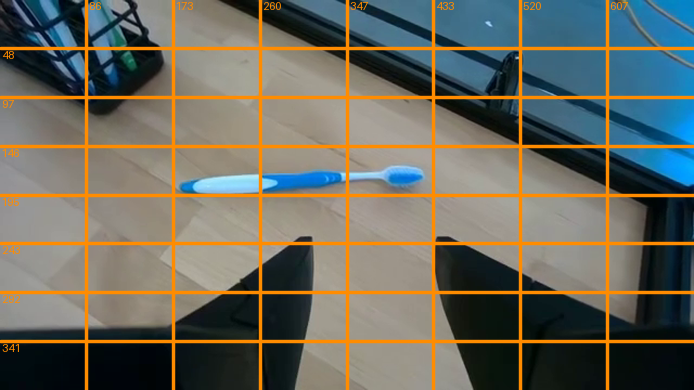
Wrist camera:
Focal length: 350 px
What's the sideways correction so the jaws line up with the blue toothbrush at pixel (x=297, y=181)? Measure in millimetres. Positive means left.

47

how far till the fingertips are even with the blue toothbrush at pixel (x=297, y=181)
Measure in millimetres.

154

